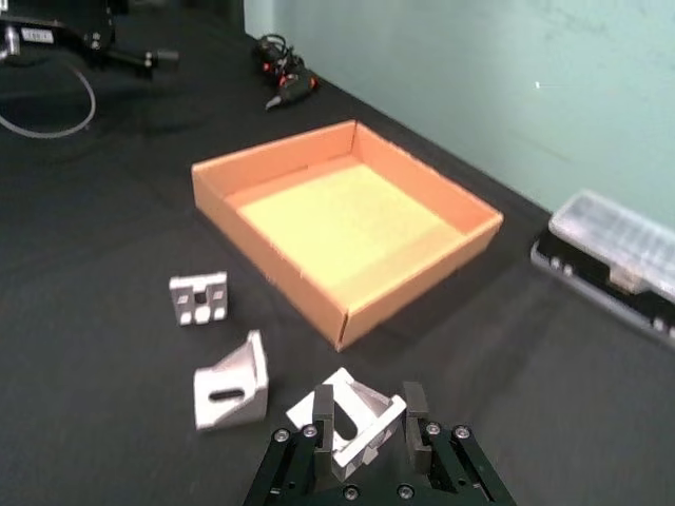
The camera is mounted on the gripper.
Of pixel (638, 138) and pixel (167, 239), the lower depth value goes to pixel (167, 239).
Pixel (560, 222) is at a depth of 37.3cm.
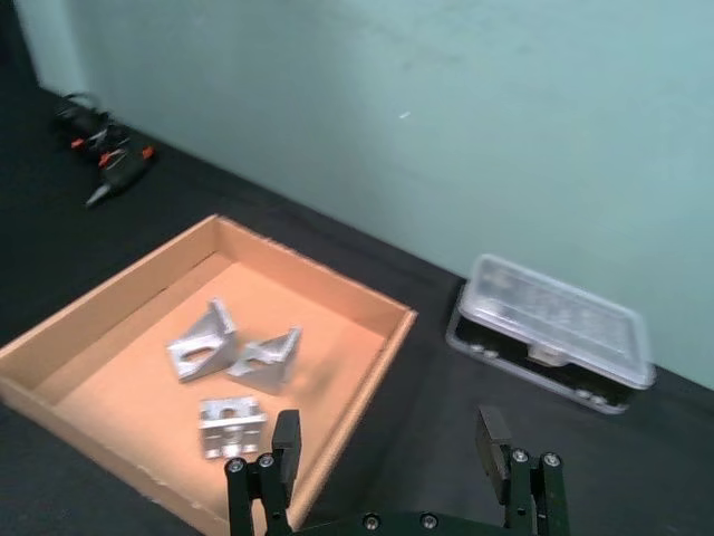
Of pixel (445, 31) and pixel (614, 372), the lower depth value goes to pixel (614, 372).
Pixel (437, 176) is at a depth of 71.2cm.
